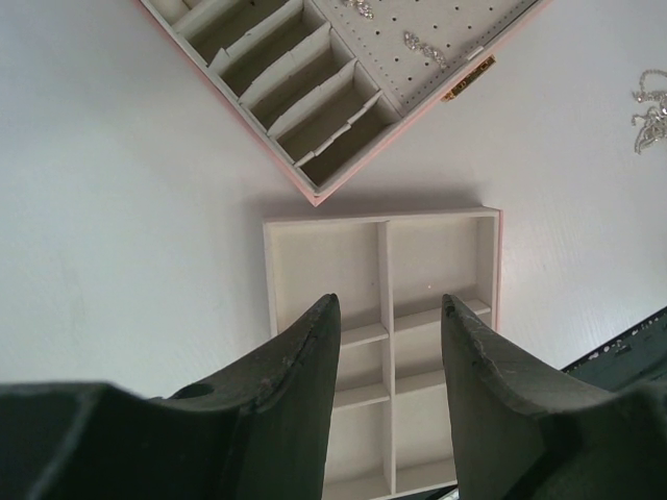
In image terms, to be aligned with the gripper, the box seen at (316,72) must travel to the right.
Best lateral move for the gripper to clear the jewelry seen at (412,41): left.
